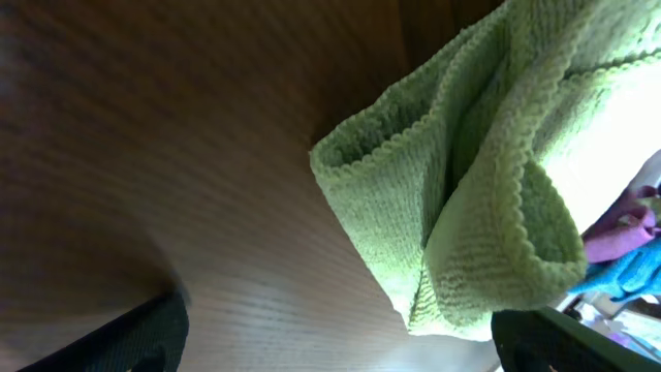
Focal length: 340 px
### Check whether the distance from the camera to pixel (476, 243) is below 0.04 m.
No.

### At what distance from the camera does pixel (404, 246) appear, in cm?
Roughly 11.2 cm.

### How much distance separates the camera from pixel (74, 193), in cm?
Roughly 6.6 cm.

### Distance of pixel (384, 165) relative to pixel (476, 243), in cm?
Roughly 2.8 cm.

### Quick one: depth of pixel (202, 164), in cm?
Roughly 7.8 cm.

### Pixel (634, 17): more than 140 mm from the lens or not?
No.

